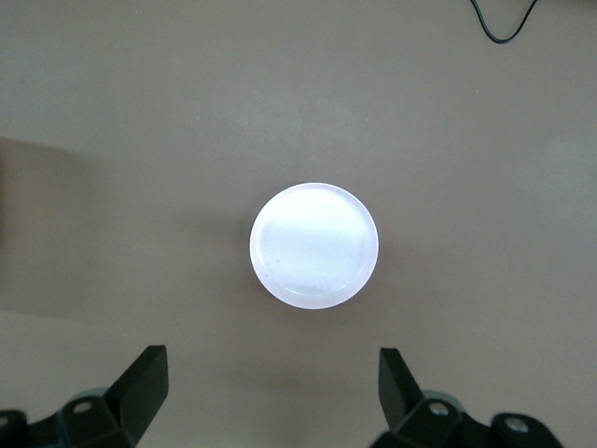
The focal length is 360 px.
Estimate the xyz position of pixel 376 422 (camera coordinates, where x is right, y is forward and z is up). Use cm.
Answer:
(11.9, 56.3, -30.9)

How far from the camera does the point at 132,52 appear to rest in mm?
495

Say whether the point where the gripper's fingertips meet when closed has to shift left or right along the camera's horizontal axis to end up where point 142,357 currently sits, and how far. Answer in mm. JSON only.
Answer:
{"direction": "left", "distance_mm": 49}

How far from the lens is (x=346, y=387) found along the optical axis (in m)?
0.558

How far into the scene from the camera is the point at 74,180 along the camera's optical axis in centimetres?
51.7

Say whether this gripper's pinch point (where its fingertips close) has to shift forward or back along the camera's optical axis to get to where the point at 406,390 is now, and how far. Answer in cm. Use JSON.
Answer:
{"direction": "back", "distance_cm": 4.8}

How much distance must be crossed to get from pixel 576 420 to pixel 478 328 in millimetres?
225

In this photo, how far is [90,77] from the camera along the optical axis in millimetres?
499

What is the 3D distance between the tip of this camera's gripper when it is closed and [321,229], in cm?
36.6

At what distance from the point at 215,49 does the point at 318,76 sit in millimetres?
147

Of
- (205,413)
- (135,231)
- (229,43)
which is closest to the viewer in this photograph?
(229,43)

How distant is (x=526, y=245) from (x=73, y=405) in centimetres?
58.7

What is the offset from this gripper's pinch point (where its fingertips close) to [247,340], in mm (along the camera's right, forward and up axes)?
(-70, 385, -115)

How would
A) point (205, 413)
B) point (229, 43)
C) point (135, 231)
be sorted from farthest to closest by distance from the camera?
point (205, 413)
point (135, 231)
point (229, 43)

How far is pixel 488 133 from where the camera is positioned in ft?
1.676

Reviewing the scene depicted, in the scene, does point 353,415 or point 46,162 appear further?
point 353,415

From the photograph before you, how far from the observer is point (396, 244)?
0.532 meters

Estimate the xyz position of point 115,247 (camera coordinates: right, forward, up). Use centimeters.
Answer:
(-27.4, 53.0, -3.3)

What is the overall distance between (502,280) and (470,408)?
209 mm

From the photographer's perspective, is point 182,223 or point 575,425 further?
point 575,425

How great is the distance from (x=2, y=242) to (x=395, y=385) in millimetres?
620

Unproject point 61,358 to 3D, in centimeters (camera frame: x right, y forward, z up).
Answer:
(-36.8, 54.8, -20.4)

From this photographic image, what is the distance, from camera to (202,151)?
0.514 meters

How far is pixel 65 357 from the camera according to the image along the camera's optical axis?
0.548 meters

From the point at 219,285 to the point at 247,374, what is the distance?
14.7 centimetres

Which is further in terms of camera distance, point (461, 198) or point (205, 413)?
point (205, 413)

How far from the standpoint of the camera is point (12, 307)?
537 mm
